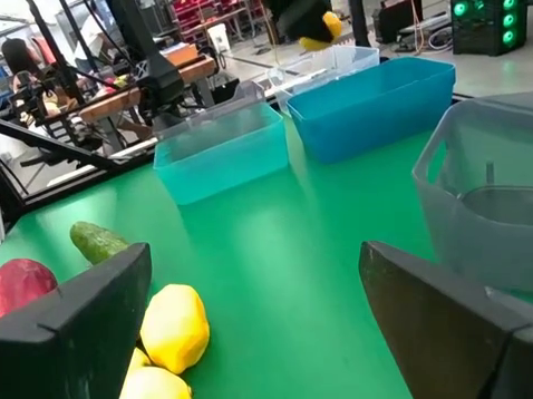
**Which way is the blue tub at pixel <384, 105> from the fingertips, left or right, and how far?
a) right by 8.0 in b) left by 8.0 in**
a

**How far past the fingertips, in the pointing direction, is the blue tub at pixel <384, 105>?
a) 15.0 in b) 61.0 in c) 30.3 in**
a

